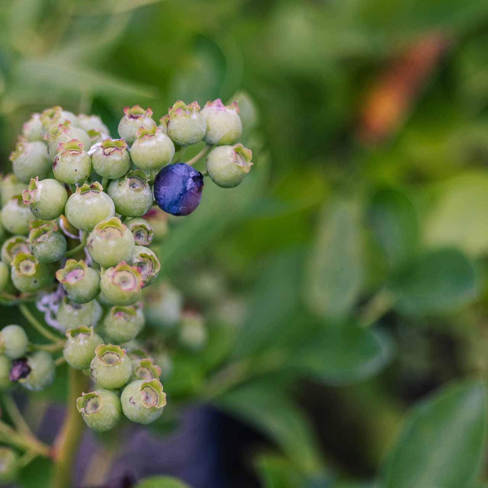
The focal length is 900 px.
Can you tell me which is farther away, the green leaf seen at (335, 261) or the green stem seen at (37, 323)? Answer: The green leaf
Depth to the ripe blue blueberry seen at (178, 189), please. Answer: 8 in
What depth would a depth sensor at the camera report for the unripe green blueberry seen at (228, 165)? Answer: 8 in
